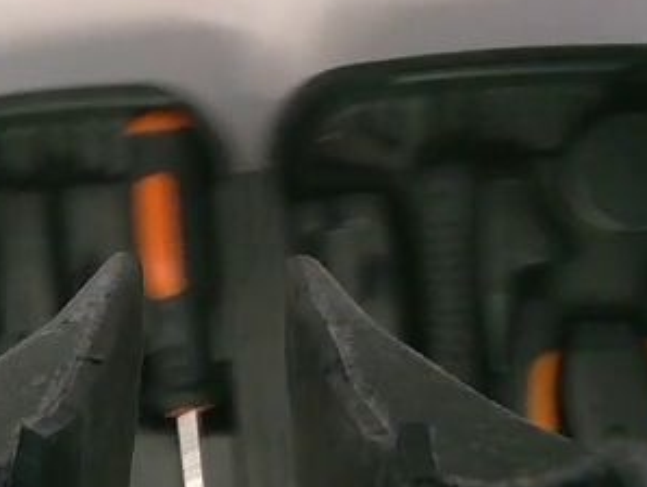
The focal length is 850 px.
From the viewpoint of this photo, the spot at [463, 438] is 77 mm away.
Straight-line distance, the spot at [278, 188] to the spot at [187, 444]: 92 mm.
From the look of it, the spot at [55, 105] is 266 mm from the camera.
Looking through the camera, the spot at [278, 188] is about 259 mm away.
